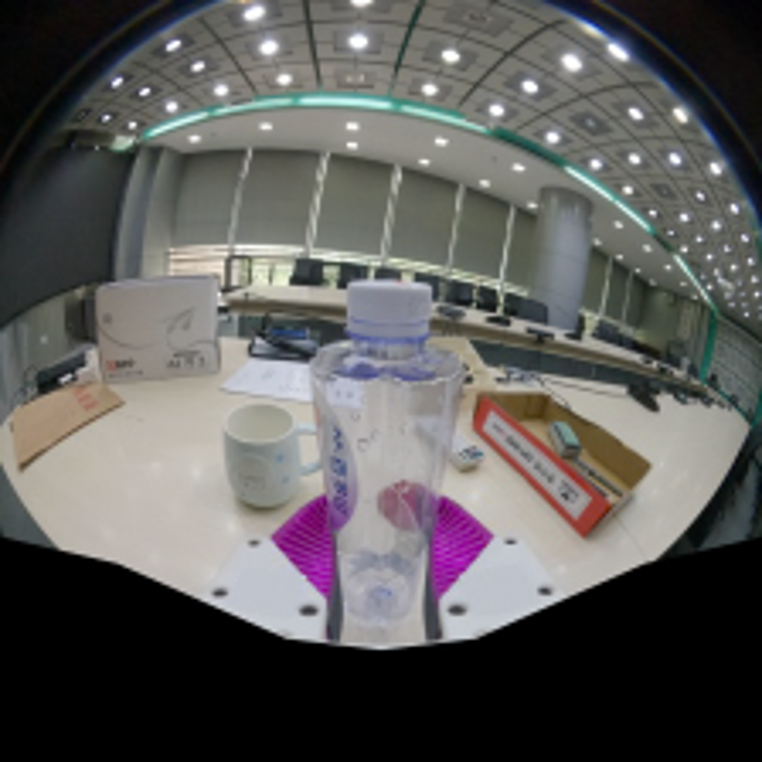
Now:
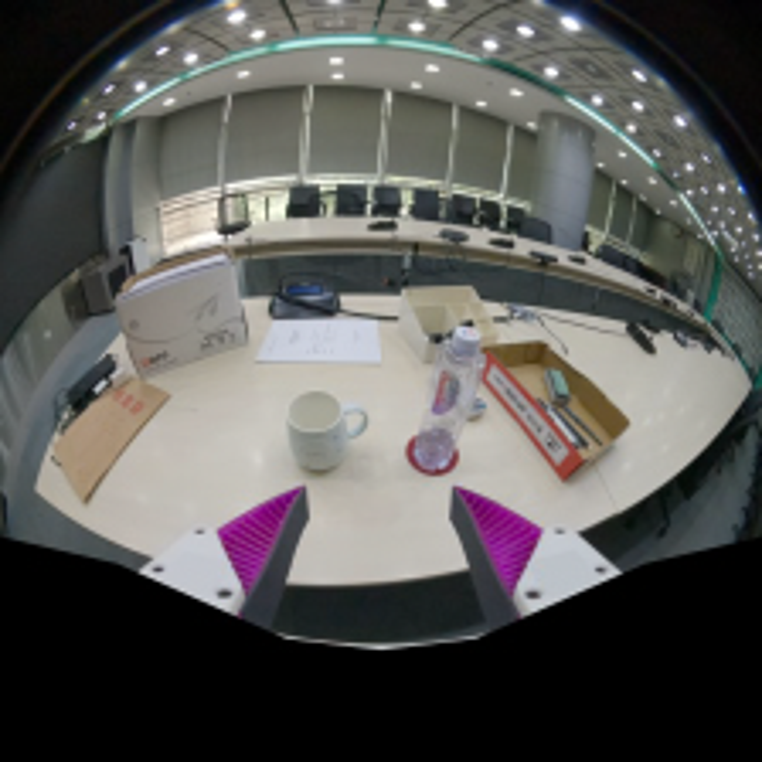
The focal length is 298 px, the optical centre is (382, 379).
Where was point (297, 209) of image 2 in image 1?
[300, 279]
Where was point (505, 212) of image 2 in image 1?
[501, 298]
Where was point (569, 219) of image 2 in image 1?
[565, 300]
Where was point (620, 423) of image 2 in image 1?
[640, 468]
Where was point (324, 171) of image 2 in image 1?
[330, 247]
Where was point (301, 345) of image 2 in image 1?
[273, 381]
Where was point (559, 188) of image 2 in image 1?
[556, 268]
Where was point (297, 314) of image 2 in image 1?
[276, 355]
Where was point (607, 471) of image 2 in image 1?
[630, 522]
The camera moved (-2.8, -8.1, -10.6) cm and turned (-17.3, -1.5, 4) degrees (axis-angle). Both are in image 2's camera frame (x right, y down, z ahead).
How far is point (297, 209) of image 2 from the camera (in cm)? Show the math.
Same point in image 1: (300, 279)
Lens distortion: too large to triangulate
Estimated depth ≈ 394.0 cm
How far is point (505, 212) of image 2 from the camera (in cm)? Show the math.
Same point in image 1: (501, 298)
Lens distortion: too large to triangulate
Estimated depth ≈ 501.9 cm
